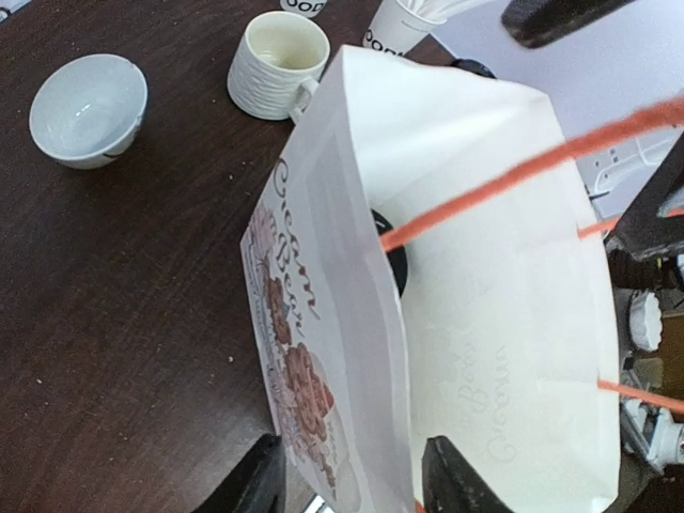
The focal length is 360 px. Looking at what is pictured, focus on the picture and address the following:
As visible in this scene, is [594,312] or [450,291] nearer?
[594,312]

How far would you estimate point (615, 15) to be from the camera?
1.194ft

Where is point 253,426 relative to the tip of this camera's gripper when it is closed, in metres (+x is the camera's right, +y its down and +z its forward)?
(-0.095, 0.101, 0.222)

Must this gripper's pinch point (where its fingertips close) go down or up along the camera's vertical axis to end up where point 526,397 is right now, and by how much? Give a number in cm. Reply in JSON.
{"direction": "down", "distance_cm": 2.5}

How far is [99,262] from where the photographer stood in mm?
281

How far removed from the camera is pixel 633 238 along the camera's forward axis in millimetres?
94

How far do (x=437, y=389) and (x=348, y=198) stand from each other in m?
0.205

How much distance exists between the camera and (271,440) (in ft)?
0.287

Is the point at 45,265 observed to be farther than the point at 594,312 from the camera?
Yes

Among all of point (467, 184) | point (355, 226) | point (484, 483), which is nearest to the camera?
point (484, 483)

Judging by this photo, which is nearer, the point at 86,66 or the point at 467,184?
the point at 467,184

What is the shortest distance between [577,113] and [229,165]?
0.617m

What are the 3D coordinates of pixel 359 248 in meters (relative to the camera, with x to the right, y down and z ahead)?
(0.002, -0.005, 0.103)

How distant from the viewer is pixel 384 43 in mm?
428

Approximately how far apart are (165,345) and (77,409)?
0.365 ft

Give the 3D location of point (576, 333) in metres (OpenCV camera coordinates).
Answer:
(0.122, 0.036, 0.168)

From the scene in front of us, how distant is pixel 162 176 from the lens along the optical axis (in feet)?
1.049

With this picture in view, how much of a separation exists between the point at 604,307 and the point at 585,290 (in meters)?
0.016

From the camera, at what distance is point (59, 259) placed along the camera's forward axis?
263mm

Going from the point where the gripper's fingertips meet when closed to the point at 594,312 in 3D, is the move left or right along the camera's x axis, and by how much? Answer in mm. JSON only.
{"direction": "right", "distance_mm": 129}

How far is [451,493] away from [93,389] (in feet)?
1.073

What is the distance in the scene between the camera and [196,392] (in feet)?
0.982

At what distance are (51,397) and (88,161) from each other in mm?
217

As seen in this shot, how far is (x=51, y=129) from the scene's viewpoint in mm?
241

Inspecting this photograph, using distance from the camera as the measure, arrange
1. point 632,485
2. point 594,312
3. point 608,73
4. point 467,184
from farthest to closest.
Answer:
1. point 632,485
2. point 608,73
3. point 467,184
4. point 594,312

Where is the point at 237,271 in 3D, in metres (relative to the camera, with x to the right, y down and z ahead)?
(-0.110, 0.005, 0.337)

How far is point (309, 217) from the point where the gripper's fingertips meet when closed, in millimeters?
86
